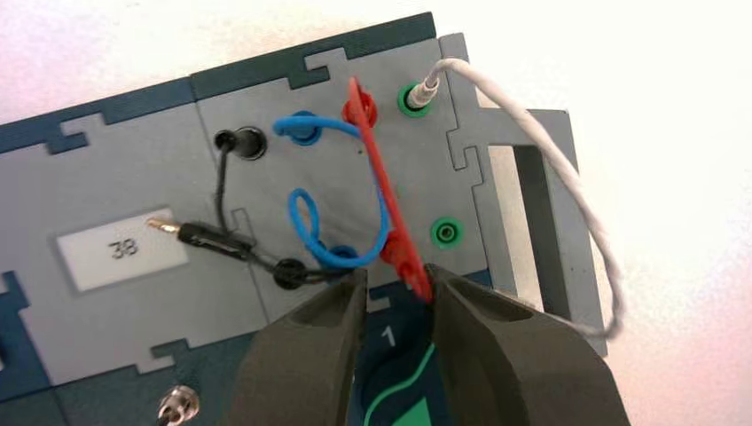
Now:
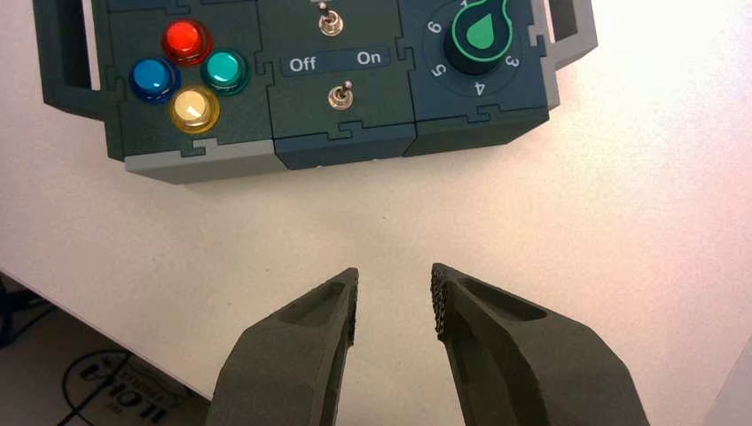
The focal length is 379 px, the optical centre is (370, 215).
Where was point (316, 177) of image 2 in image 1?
out of view
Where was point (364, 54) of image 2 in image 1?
out of view
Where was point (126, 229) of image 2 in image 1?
out of view
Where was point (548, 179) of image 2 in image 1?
hidden
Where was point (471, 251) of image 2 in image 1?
out of view
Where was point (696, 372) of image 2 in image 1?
out of view
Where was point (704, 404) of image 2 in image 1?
out of view
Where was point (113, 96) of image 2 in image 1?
out of view
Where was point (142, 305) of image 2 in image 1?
out of view
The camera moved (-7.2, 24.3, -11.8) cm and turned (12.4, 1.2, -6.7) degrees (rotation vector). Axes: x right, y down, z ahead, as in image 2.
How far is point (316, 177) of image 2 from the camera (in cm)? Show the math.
In image 1: out of view, so can't triangulate
Estimated depth ≈ 34.6 cm
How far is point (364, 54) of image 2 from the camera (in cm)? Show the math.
In image 1: out of view, so can't triangulate
Estimated depth ≈ 26.5 cm
